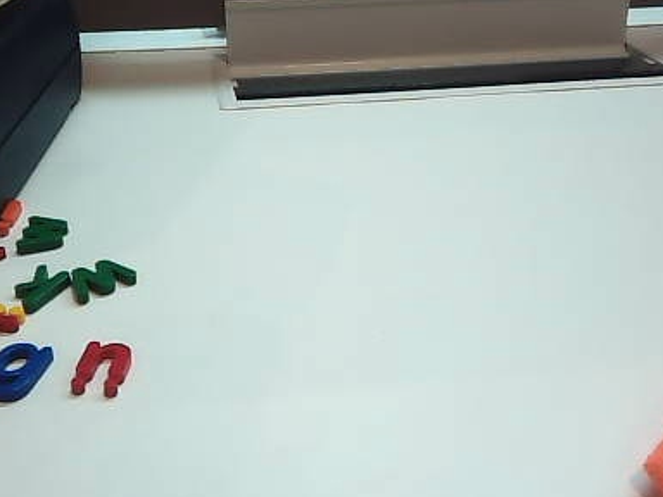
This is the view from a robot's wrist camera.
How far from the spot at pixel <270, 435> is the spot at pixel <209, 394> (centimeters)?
Close to 3.5 cm.
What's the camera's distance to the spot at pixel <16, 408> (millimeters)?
Estimated at 317 mm.
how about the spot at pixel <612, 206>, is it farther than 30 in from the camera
no
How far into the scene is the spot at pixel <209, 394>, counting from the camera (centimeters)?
Roughly 32.8 cm from the viewpoint.
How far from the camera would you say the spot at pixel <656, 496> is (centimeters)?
Close to 29.4 cm.
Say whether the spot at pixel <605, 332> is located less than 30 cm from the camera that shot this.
no
